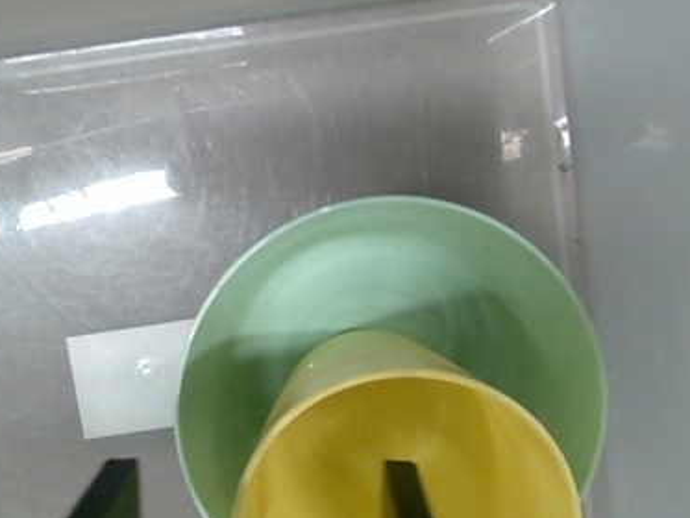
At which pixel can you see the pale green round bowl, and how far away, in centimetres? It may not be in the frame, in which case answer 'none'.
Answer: (446, 287), 24.4 cm
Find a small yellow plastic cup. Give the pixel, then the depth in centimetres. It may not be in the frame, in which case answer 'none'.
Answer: (332, 515), 21.4 cm
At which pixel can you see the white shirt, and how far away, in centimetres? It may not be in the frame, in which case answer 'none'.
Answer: none
